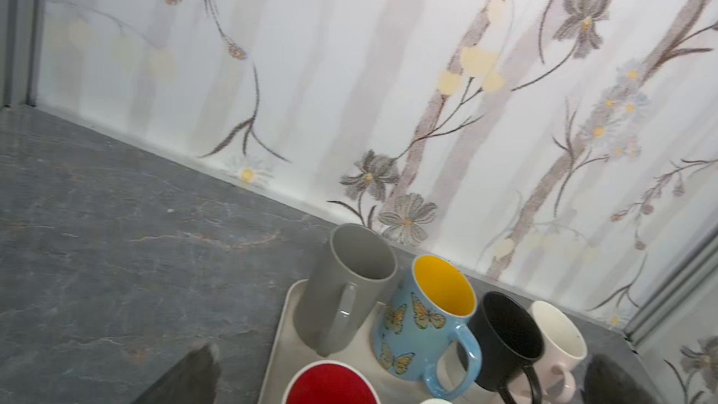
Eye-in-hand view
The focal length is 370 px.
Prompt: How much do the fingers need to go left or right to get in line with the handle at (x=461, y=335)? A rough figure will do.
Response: right: 3 in

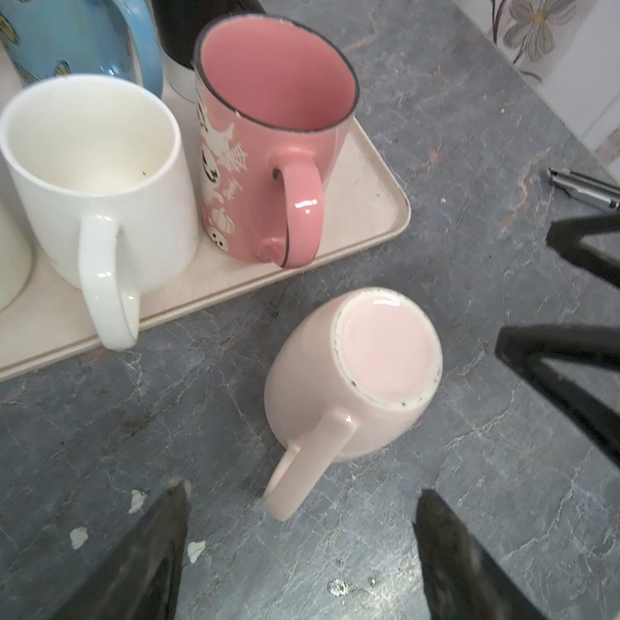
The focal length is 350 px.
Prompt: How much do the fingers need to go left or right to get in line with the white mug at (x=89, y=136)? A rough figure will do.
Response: left: 5 in

